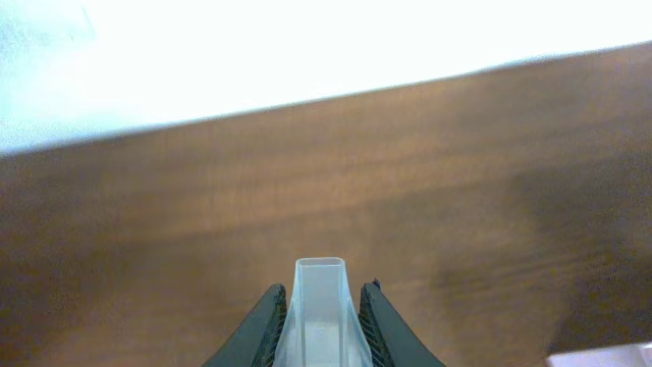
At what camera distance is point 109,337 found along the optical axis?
27.7 cm

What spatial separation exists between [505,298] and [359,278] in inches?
4.63

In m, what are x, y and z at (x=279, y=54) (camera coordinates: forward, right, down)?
(0.344, -0.049, -0.135)

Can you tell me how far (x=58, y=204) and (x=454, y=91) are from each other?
459 mm

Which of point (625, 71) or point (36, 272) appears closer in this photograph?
point (36, 272)

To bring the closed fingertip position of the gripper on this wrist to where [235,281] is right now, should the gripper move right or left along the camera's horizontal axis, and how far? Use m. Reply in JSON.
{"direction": "left", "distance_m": 0.079}

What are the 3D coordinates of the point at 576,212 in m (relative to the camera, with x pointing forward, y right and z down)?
(0.293, 0.223, 0.025)

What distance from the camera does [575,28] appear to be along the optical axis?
36.9 cm

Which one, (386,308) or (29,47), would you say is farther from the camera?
(29,47)

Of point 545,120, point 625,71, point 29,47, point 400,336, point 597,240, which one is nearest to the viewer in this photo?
point 400,336

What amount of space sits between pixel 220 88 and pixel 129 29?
0.325 feet

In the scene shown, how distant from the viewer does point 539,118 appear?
1.147ft

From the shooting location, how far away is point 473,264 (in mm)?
278

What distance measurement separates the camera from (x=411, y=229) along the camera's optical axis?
0.300m

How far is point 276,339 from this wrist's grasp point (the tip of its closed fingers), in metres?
0.022

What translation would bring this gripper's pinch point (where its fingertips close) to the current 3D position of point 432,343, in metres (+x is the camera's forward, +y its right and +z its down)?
(0.156, 0.082, 0.087)

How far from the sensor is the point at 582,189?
30.3 centimetres

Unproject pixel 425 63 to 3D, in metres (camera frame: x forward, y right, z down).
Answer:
(0.381, 0.114, -0.139)

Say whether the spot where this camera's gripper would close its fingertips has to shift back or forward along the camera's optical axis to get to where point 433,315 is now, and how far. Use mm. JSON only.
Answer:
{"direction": "forward", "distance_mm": 166}

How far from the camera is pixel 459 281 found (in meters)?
0.272

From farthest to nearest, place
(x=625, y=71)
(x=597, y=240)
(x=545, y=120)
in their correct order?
(x=625, y=71) → (x=545, y=120) → (x=597, y=240)

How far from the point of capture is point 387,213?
1.018ft

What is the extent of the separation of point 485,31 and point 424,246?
245 millimetres

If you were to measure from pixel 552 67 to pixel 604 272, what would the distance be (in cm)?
24.6

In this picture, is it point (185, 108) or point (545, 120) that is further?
point (185, 108)

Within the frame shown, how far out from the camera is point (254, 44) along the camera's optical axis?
0.330m

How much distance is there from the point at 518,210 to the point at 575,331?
0.103m
